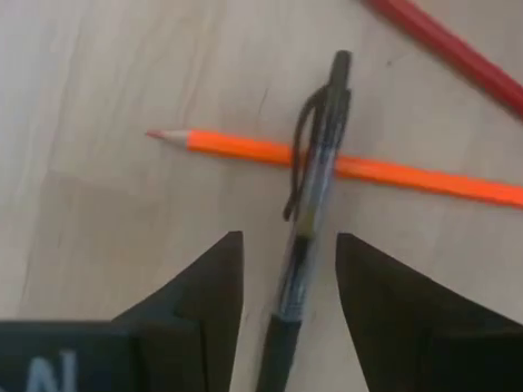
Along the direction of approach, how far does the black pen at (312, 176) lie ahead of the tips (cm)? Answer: 2.4
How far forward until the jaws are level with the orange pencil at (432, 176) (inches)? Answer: 1.0
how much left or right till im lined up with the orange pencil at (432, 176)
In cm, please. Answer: right: 5.1
